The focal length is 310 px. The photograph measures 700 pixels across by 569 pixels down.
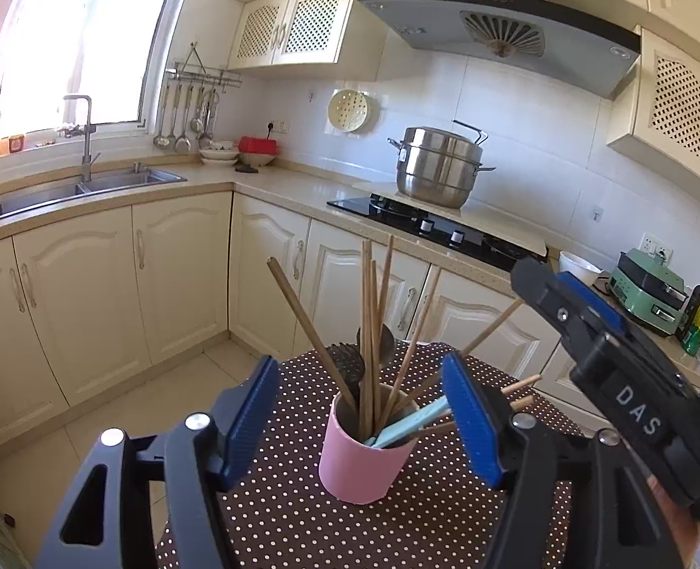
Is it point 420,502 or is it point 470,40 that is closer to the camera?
point 420,502

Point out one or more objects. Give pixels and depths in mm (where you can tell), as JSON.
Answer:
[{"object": "brown dotted cloth", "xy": [304, 540], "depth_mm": 212}, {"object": "sink", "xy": [77, 191]}, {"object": "steel pot", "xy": [441, 171], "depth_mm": 914}, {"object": "pink cup", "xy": [362, 452], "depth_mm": 218}, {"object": "black hob", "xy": [433, 229], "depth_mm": 957}, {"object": "pale blue utensil", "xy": [407, 425], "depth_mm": 201}]

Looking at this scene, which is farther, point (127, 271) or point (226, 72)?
point (226, 72)

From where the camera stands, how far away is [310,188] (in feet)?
3.920

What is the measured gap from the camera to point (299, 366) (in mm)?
433

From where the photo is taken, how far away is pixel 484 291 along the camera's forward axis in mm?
739

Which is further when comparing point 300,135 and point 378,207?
point 300,135

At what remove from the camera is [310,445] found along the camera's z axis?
315 mm

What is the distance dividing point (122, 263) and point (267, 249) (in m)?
0.532

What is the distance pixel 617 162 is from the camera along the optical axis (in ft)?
2.650

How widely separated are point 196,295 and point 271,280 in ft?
1.109

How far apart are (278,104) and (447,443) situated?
182.1cm

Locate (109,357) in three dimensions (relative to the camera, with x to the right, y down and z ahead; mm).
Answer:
(-873, 265, 863)

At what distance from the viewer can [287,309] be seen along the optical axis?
3.785 feet

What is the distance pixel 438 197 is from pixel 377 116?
628mm

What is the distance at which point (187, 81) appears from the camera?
3.813 feet

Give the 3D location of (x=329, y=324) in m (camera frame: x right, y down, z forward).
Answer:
(-0.069, 0.137, 1.061)

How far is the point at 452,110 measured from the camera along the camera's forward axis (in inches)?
43.94
